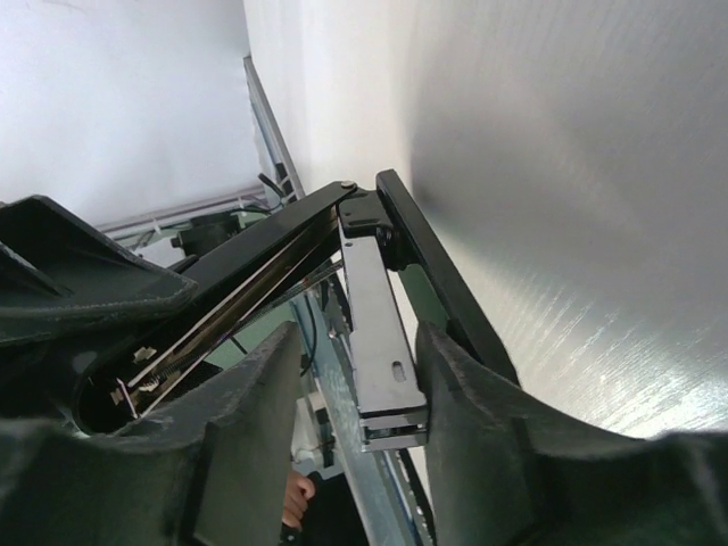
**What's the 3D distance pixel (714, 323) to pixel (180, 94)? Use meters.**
approx. 0.777 m

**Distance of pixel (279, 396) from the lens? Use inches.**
approx. 4.0 in

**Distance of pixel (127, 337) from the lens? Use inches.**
approx. 5.4 in

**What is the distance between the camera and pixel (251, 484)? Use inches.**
approx. 3.0 in

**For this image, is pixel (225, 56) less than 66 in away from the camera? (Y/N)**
Y

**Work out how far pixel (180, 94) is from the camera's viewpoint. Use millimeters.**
approx. 735 mm

